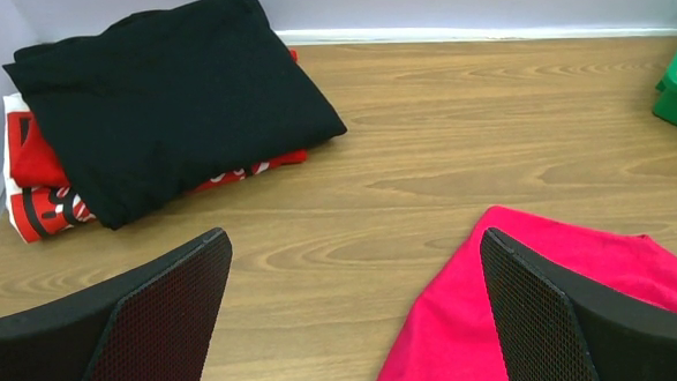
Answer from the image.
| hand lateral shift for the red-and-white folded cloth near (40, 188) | 29.2 cm left |
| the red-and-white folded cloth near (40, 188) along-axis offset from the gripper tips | 17.3 cm |
